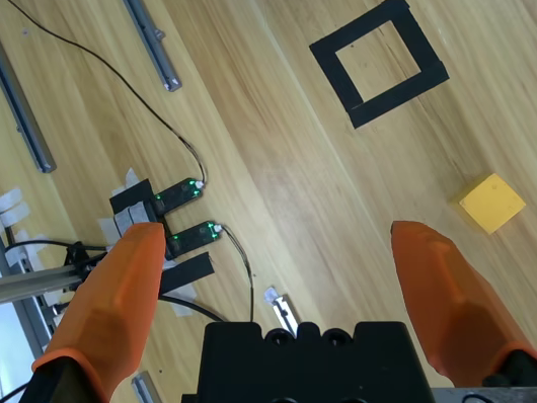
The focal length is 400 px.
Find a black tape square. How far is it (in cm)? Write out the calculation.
Pixel: (392, 10)
Endpoints: (332, 86), (423, 35)
Size in the image = √((423 − 332)² + (86 − 35)²) = 104 px
Physical size ≈ 10.1 cm
Depth = focal length × physical size / size in the image = 400 × 10.1 / 104 = 38.8 cm
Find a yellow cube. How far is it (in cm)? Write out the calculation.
Pixel: (491, 203)
Endpoints: (474, 219), (510, 187)
Size in the image = √((510 − 474)² + (219 − 187)²) = 48 px
Physical size ≈ 4.0 cm
Depth = focal length × physical size / size in the image = 400 × 4.0 / 48 = 33.3 cm
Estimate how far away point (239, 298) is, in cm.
43.4
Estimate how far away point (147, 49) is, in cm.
44.3
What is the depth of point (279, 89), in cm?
42.4
